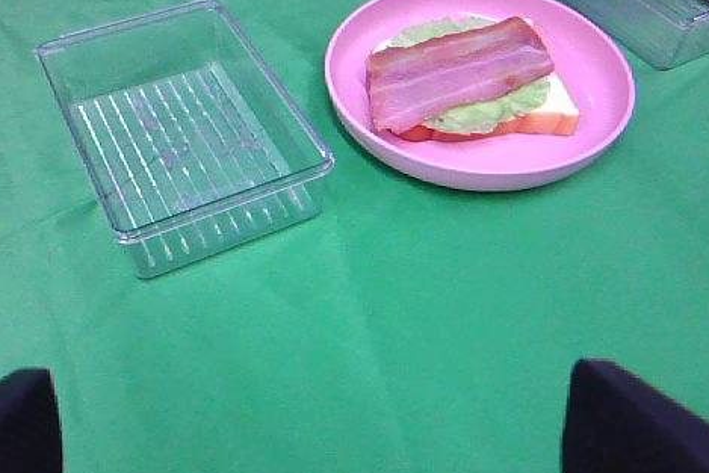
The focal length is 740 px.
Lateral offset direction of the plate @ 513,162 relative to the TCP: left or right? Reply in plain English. Should be right.
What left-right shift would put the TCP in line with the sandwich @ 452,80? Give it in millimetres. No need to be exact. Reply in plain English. For the sandwich @ 452,80: 103 millimeters right.
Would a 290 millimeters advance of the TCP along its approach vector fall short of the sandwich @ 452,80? yes
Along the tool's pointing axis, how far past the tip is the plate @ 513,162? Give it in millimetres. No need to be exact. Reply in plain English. 375 millimeters from the fingertips.
